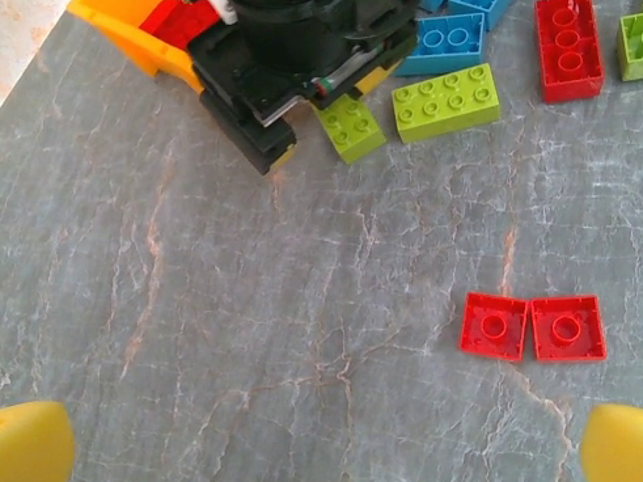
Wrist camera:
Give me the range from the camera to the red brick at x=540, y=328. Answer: 0.27 metres
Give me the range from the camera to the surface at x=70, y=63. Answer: 0.51 metres
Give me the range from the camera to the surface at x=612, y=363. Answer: 0.27 metres
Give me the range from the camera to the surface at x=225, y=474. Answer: 0.32 metres
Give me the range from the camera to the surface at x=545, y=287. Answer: 0.29 metres
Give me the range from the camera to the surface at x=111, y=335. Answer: 0.39 metres
